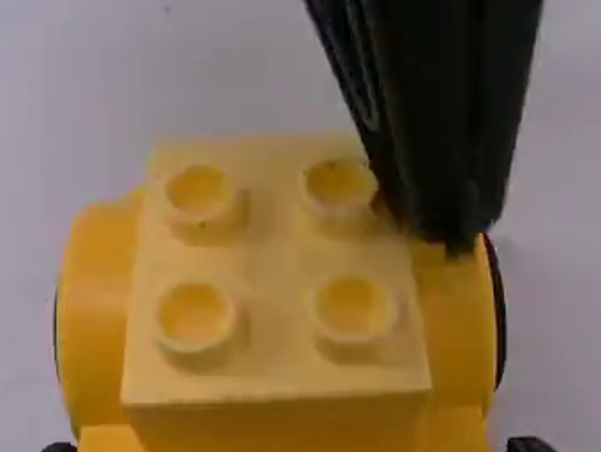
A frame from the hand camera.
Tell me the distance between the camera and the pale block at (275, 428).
About 2.9 in
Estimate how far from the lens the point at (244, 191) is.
About 3.2 in
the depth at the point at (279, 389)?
About 2.7 in
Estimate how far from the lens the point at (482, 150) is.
About 2.7 in
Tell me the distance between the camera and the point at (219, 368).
About 2.8 in
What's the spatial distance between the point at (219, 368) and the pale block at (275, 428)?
About 0.4 in
